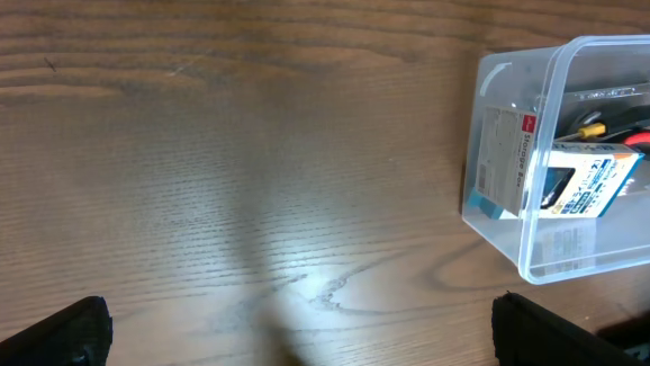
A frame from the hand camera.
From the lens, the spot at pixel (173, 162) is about 28.4 centimetres away.
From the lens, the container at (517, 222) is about 28.1 centimetres away.
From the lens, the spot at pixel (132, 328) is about 31.8 centimetres away.
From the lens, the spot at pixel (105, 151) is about 26.8 centimetres away.
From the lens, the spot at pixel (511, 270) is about 42.1 centimetres away.
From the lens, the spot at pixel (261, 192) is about 31.1 centimetres away.
